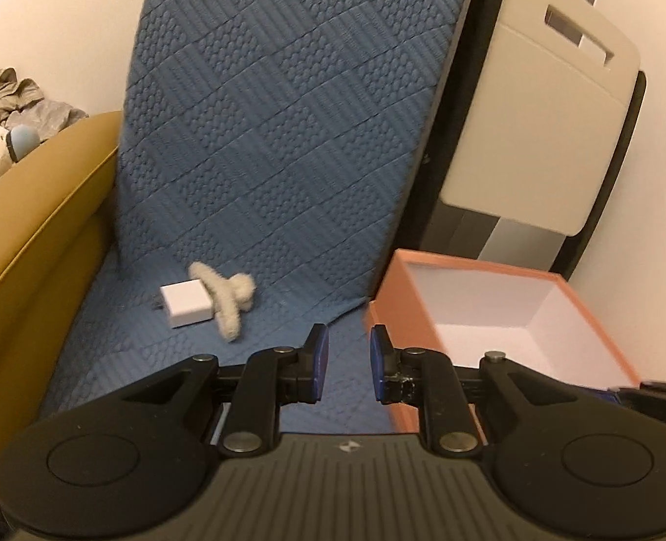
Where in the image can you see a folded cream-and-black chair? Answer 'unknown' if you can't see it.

(538,103)

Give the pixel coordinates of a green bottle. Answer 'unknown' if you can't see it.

unknown

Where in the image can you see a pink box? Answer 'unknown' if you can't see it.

(591,352)

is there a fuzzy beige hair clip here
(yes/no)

Yes

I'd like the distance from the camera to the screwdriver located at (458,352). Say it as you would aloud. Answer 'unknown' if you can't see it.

unknown

